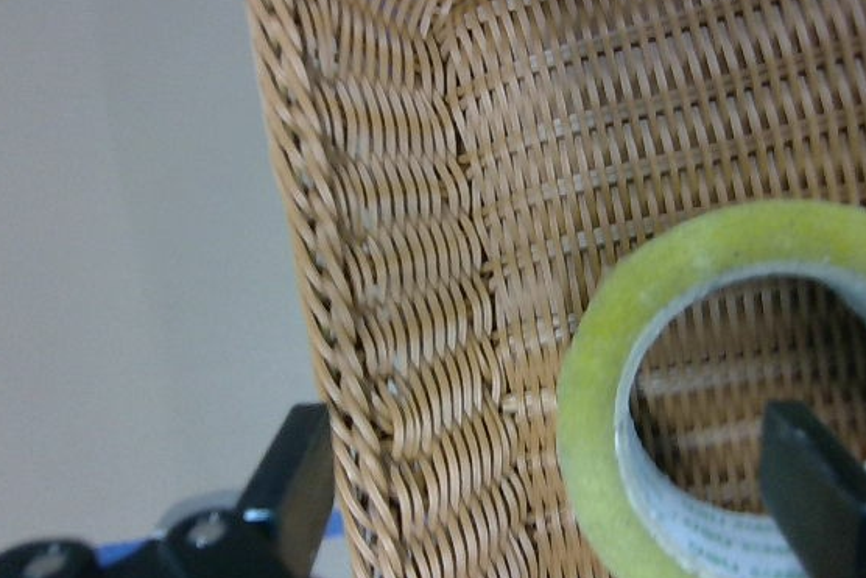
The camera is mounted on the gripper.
* **the tape side-to-side offset from the gripper axis:** right 4.0 centimeters
* **forward reach from the fingertips to the tape:** 1.4 centimeters
